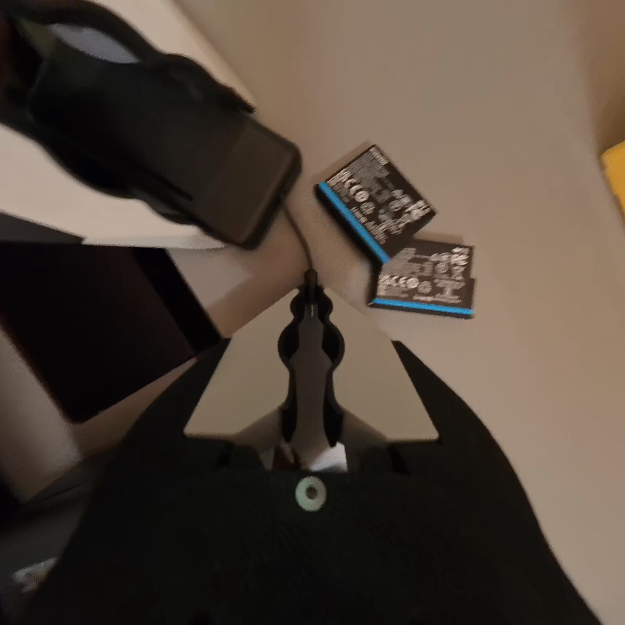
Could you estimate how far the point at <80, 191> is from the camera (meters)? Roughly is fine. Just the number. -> 0.09
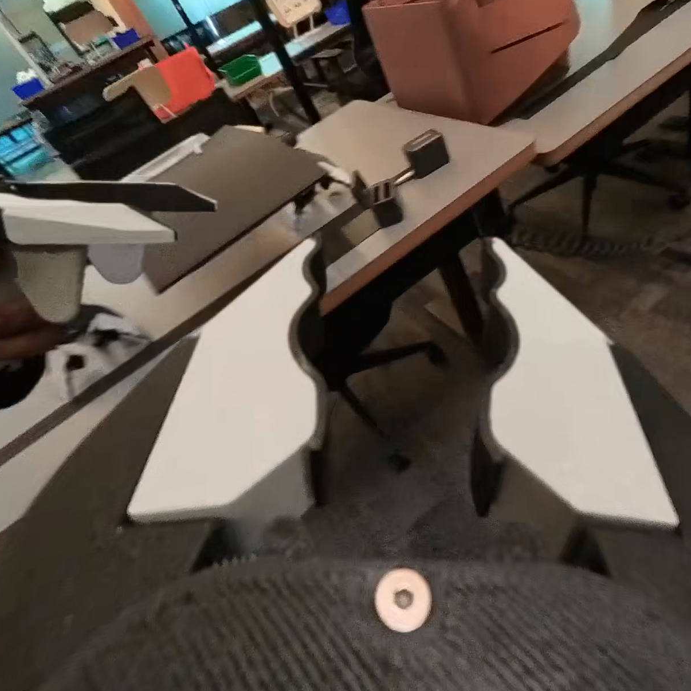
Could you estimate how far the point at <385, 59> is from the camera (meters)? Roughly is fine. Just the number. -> 1.09
